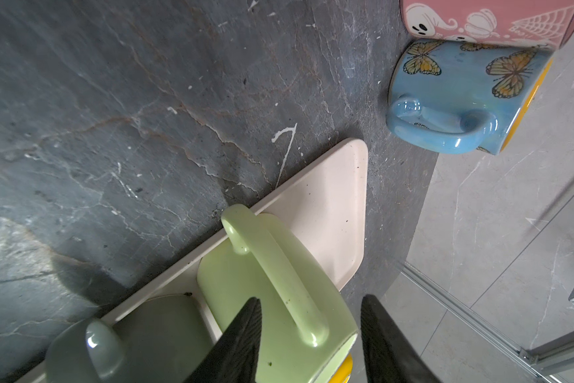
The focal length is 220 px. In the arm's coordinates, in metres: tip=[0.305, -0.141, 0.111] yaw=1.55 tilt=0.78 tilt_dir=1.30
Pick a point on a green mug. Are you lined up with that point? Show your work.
Green mug: pixel (262, 264)
Going straight down, the gripper lands at: (242, 235)
Offset right in the picture ~ 0.001 m
Offset up in the picture ~ -0.010 m
Picture right, in the arm's axes = (cos(yaw), sin(yaw)) = (cos(1.55), sin(1.55)) = (0.021, 1.000)
Picture up, in the arm's axes = (-sin(yaw), cos(yaw)) = (-1.000, 0.021)
Move = offset right * picture right + offset up * picture up = 0.001 * (0.021, 1.000) + (-0.010) * (-1.000, 0.021) = (0.010, 0.001) m
Goal = tip + move = (0.305, -0.141) + (0.010, 0.001) = (0.315, -0.140) m
Length of the move = sqrt(0.010**2 + 0.001**2) = 0.010 m
Lined up (within 0.02 m)? 0.010 < 0.02, so yes
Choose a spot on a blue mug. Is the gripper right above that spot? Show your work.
Blue mug: pixel (463, 89)
Going straight down, the gripper lands at: (242, 235)
Offset right in the picture ~ 0.201 m
Offset up in the picture ~ 0.044 m
Picture right, in the arm's axes = (cos(yaw), sin(yaw)) = (cos(1.55), sin(1.55)) = (0.021, 1.000)
Picture up, in the arm's axes = (-sin(yaw), cos(yaw)) = (-1.000, 0.021)
Move = offset right * picture right + offset up * picture up = 0.201 * (0.021, 1.000) + 0.044 * (-1.000, 0.021) = (-0.040, 0.202) m
Goal = tip + move = (0.305, -0.141) + (-0.040, 0.202) = (0.265, 0.061) m
Length of the move = sqrt((-0.040)**2 + 0.202**2) = 0.206 m
Lined up (within 0.02 m)? 0.206 >= 0.02, so no
